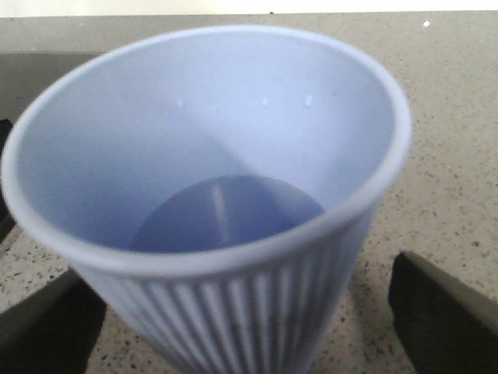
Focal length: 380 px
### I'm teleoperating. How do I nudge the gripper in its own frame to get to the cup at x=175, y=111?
2.3 cm left / 5.0 cm up / 1.5 cm forward.

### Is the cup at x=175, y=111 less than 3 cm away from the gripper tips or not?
No.

